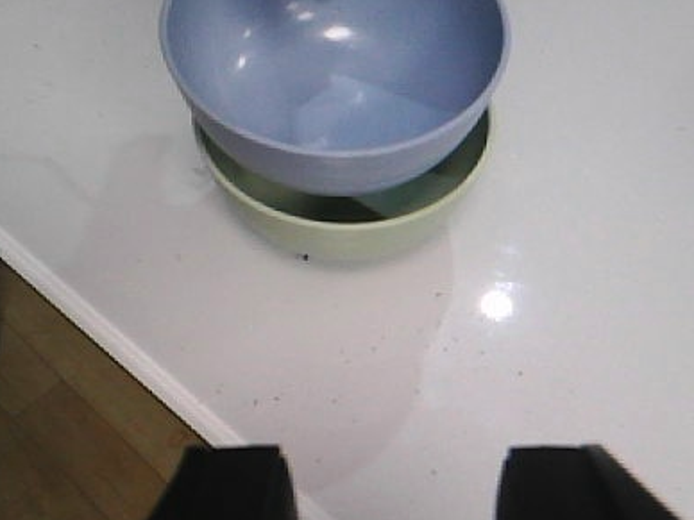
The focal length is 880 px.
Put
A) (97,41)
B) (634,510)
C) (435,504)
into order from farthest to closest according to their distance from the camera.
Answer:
(97,41), (435,504), (634,510)

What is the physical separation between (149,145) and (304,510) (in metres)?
0.211

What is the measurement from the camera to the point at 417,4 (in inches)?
16.14

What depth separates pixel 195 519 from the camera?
0.307 feet

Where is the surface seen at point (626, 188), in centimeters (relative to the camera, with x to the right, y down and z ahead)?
(14.5, -3.7, 45.2)

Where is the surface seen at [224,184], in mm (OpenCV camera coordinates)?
(-52, -32, 374)

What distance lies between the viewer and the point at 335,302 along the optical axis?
1.334 ft

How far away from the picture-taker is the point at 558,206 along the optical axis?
444mm

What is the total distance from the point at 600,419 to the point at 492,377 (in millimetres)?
49

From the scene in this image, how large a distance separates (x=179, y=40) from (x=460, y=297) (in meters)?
0.168

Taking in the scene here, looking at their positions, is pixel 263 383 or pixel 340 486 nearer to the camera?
pixel 340 486

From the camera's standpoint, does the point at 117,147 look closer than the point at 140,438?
Yes

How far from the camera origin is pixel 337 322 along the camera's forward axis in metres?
0.401

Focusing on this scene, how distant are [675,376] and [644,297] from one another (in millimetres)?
42

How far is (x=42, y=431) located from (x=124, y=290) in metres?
0.814

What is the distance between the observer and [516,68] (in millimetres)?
503

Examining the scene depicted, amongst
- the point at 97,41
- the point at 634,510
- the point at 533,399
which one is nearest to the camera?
the point at 634,510

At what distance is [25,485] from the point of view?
3.611 ft

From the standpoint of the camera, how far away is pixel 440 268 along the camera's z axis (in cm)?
42.0

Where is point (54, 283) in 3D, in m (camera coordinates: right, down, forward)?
(-0.135, 0.011, 0.412)

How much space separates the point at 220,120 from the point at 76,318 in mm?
126

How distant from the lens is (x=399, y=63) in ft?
1.386

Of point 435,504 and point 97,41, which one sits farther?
point 97,41
